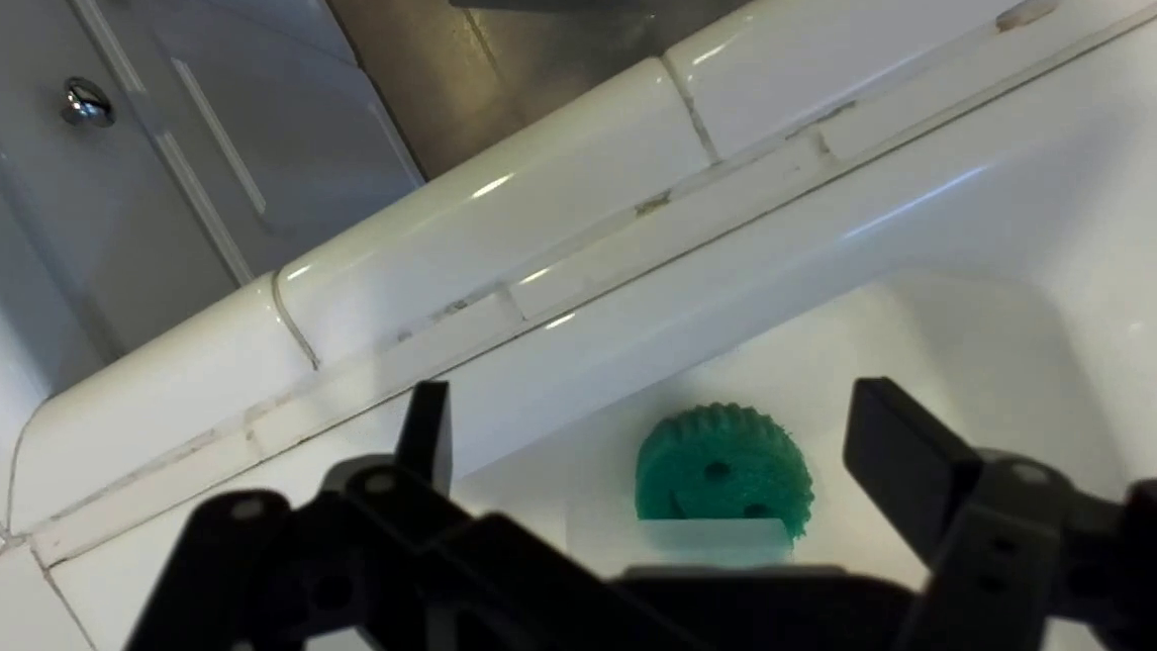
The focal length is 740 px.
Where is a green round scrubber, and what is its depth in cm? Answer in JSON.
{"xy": [718, 462], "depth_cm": 42.2}
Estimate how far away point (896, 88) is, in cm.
22.3
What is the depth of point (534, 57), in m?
1.11
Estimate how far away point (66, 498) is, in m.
0.30
